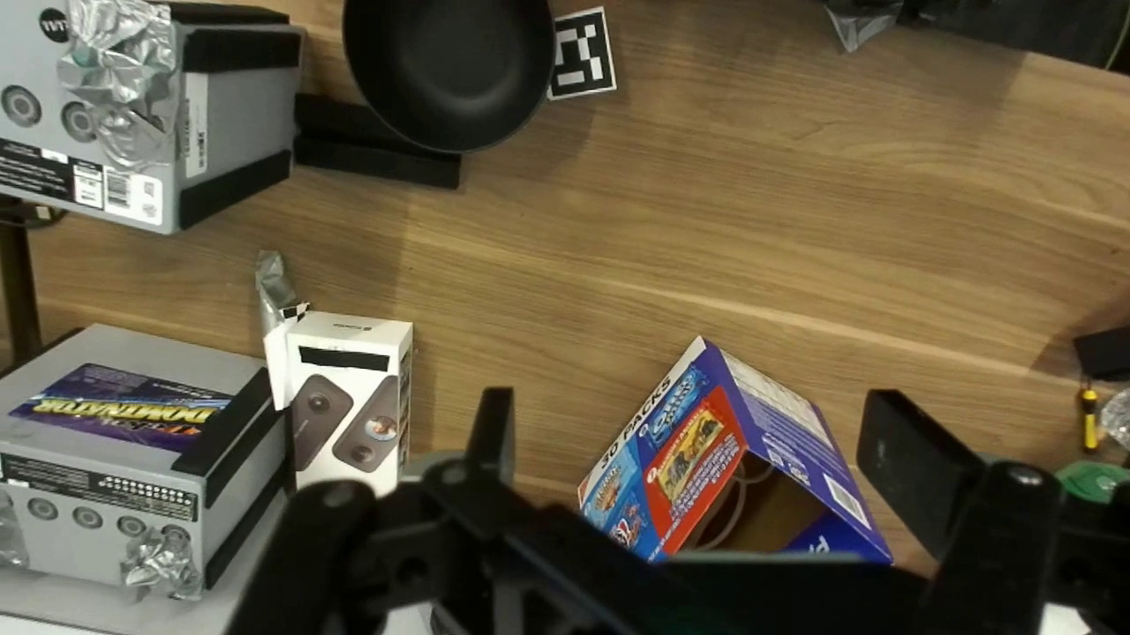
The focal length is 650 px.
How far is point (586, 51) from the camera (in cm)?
55.8
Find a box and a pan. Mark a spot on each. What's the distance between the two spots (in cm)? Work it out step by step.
Box: at (665, 495), depth ≈ 57.7 cm
Pan: at (448, 58), depth ≈ 58.0 cm
Difference in the image plane ≈ 43.6 cm
Depth difference = 58.0 − 57.7 = 0.3 cm
Distance = √(difference in the image plane² + depth difference²) = √(43.6² + 0.3²) = 43.6 cm
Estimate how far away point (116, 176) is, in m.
0.433
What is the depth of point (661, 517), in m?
0.567
